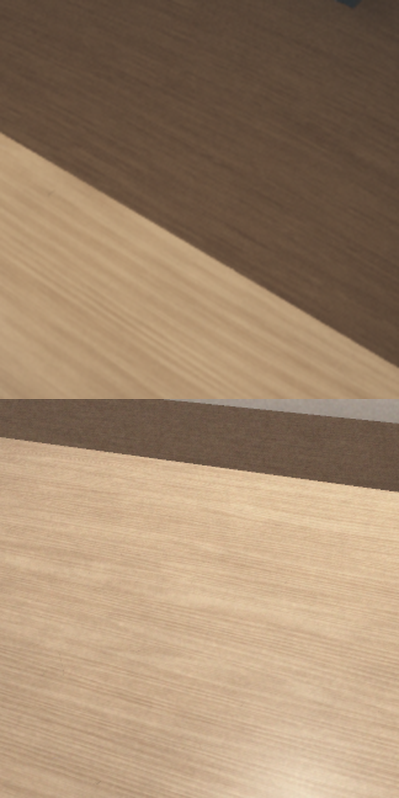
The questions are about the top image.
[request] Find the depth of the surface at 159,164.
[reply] about 1484 mm
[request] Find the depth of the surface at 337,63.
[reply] about 2090 mm
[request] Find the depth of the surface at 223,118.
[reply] about 1684 mm
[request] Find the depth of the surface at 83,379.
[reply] about 167 mm
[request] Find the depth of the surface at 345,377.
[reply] about 186 mm
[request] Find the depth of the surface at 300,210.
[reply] about 1465 mm
